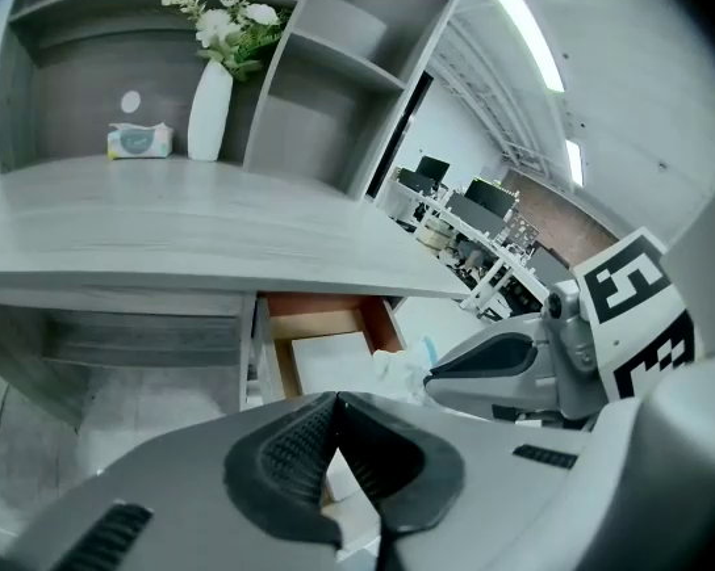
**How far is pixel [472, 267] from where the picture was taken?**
~2.641 metres

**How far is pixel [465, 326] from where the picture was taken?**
~1.928 metres

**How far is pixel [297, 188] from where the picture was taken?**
~0.340 metres

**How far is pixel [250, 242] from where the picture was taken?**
~0.144 metres

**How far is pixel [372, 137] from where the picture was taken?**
~0.404 metres

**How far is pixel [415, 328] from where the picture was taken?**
~1.522 metres

